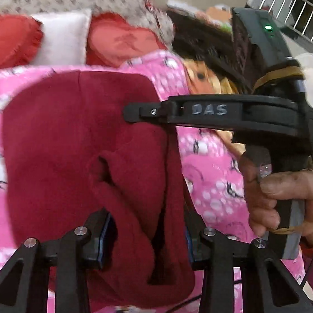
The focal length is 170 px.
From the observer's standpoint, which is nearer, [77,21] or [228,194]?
[228,194]

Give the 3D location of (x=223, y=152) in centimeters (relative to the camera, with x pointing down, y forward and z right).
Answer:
(-1.0, 39.7, 16.1)

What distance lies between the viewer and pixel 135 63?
1.585 feet

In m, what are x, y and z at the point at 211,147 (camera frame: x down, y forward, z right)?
(-0.021, 0.381, 0.127)

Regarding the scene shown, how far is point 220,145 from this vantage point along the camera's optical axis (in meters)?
0.403

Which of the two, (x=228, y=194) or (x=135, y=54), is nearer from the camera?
(x=228, y=194)

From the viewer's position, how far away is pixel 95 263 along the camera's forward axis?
61 millimetres

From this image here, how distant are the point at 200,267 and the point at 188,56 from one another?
1.214 metres

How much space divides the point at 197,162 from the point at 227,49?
886mm

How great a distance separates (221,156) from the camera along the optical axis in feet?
1.275

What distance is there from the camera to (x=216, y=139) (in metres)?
0.412

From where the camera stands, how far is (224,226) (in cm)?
25.5

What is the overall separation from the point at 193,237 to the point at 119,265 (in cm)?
4.0

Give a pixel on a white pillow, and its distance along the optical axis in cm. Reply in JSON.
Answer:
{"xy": [63, 39], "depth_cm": 47.4}

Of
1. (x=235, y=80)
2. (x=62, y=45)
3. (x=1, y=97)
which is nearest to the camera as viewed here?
(x=1, y=97)

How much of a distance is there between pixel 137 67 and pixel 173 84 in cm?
12.7

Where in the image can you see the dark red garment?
(69,132)

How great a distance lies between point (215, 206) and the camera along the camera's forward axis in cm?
27.9

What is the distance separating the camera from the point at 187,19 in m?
0.899
